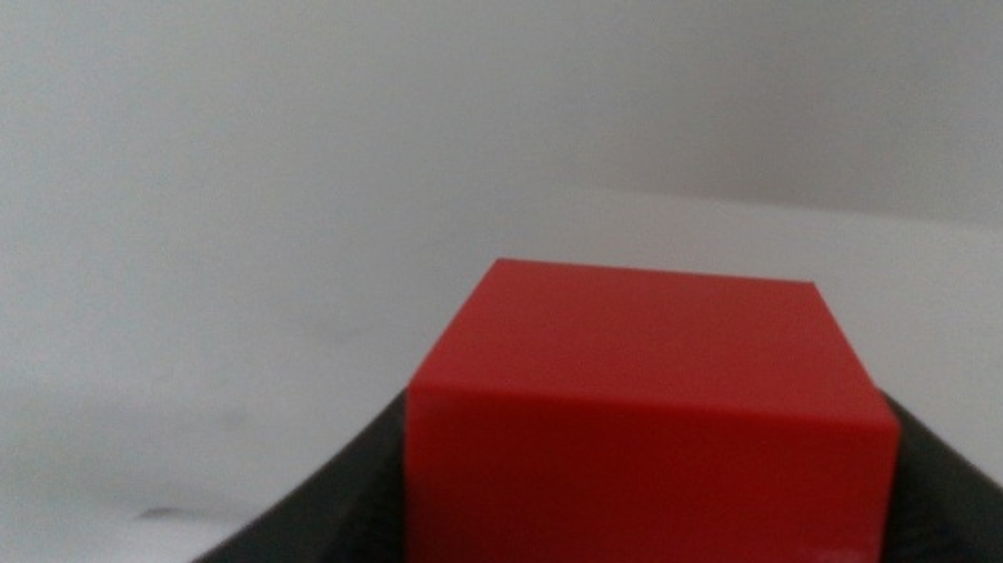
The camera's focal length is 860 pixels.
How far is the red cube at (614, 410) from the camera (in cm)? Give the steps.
Real span ≈ 5.4 cm
Edge pixels: (408, 410), (889, 410)
Span in pixels = 889 - 408 = 481 px
Depth = focal length × real span / span in pixels = 860 × 5.4 / 481 = 9.7 cm
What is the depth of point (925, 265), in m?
0.182
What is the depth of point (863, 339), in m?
0.186
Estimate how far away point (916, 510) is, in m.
0.089
